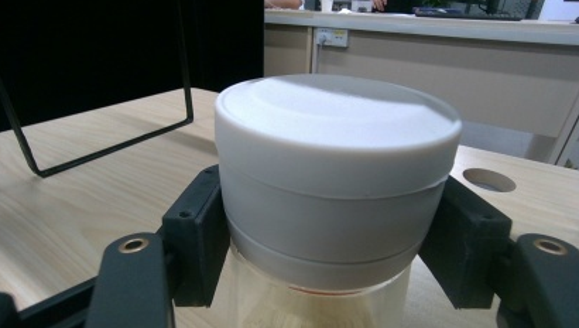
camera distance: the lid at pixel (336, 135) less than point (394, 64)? Yes
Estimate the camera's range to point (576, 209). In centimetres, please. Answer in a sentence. Point (576, 209) appears at a camera distance of 28.0 cm.
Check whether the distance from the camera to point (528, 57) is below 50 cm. No
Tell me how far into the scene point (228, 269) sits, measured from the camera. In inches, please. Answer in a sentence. The distance between the lens and point (228, 269) is 8.1 in.
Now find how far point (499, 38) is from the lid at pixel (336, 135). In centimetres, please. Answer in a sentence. The Euclidean distance from the lid at pixel (336, 135) to point (499, 38) measures 146.0 cm.
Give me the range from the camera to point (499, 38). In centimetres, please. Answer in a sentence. The distance between the lens and point (499, 38) is 117.5 cm.
